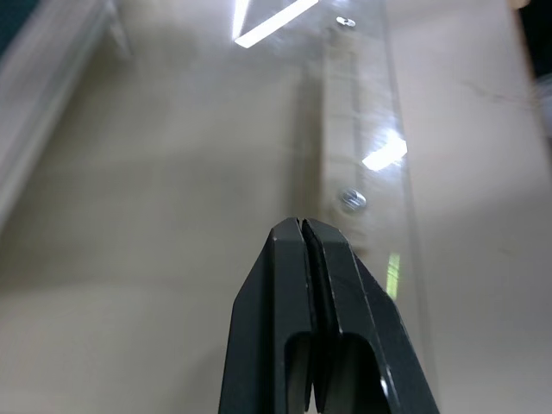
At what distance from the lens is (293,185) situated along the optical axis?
0.526ft

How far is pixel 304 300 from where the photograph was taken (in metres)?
0.063

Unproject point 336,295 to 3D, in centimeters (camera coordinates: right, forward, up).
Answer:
(1.1, 6.3, -1.6)

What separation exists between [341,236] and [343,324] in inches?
1.03

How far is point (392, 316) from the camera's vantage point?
6.3 cm

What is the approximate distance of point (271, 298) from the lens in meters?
0.064

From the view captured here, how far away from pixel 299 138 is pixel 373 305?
0.408ft

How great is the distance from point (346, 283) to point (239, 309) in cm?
2.1

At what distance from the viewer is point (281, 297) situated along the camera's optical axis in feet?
0.205

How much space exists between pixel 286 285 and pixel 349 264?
1.5cm

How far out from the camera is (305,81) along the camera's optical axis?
0.640 feet

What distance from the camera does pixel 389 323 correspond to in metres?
0.062

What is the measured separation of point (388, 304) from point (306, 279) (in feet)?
0.054

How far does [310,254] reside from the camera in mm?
77

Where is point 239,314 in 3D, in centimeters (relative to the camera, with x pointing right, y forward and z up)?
(-0.7, 6.4, -2.0)

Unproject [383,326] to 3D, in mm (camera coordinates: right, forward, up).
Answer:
(19, 61, -21)

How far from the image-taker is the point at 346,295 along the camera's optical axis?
6.4 cm
